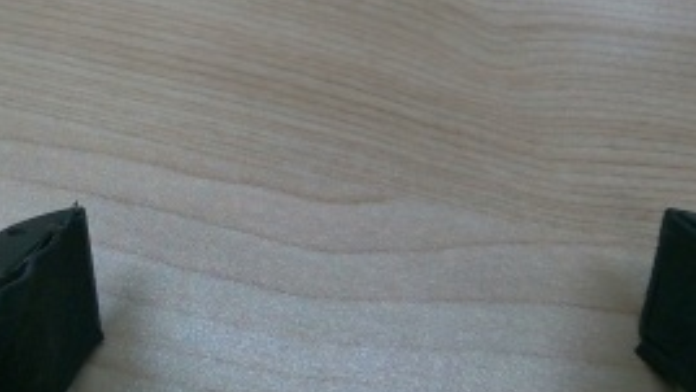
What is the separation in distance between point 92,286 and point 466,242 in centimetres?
6.4

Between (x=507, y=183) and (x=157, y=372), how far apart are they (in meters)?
0.07

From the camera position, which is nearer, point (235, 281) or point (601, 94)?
point (235, 281)

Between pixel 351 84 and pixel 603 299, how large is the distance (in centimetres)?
6.3

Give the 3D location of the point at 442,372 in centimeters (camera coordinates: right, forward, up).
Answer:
(1.5, 9.4, -2.9)

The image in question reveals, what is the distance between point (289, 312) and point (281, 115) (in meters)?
0.04

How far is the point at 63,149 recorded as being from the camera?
10.9cm

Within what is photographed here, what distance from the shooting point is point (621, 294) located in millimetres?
102

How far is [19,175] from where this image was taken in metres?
0.11

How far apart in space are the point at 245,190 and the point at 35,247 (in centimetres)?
4.3

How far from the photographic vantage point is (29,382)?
67 mm

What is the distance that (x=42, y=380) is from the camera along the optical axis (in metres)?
0.07

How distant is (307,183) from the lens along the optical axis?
108mm

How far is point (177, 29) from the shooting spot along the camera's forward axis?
4.86 inches

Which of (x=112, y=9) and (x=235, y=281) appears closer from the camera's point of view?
(x=235, y=281)

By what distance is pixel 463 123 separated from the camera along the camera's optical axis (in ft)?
0.38

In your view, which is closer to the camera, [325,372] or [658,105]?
[325,372]

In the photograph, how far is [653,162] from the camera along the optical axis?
0.375 feet

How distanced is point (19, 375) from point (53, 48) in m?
0.08

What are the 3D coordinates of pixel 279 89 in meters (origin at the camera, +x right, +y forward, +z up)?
(-0.015, 0.117, 0.022)

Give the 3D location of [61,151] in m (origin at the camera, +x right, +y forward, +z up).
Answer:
(-0.057, 0.109, 0.009)
